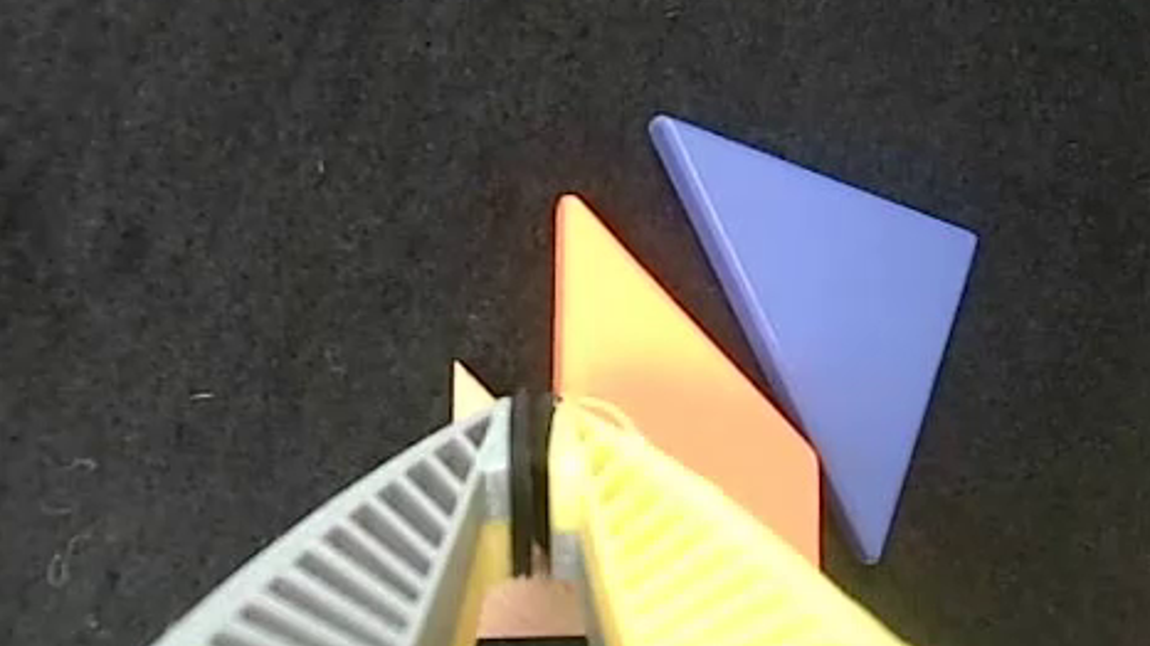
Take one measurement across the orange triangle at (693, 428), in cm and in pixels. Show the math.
True span ≈ 5.1 cm
Endpoints: (554, 279), (820, 564)
Span in the image = √((820 - 554)² + (564 - 279)²) = 390 px
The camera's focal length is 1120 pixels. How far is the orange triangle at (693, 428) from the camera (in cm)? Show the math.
Depth = focal length × true span / span in the image = 1120 × 5.1 / 390 = 14.6 cm
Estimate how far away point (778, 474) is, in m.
0.148
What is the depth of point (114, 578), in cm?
14.4
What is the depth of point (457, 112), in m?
0.156
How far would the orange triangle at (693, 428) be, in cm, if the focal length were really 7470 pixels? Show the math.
Depth = focal length × true span / span in the image = 7470 × 5.1 / 390 = 97.7 cm
